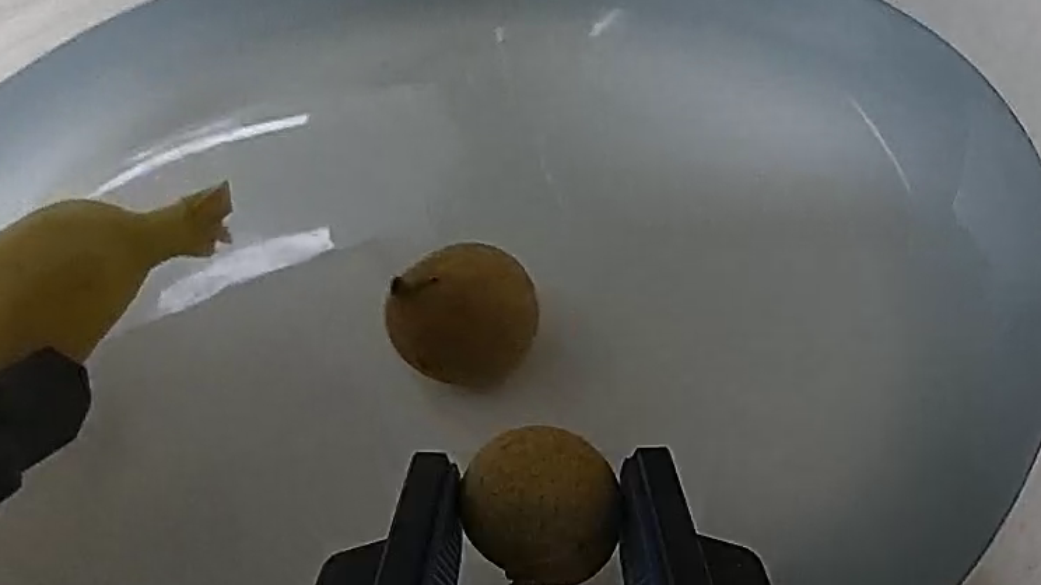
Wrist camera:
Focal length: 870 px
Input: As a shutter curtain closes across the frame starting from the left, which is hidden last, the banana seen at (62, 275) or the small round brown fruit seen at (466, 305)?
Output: the small round brown fruit
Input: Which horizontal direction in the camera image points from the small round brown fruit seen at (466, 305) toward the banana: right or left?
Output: left
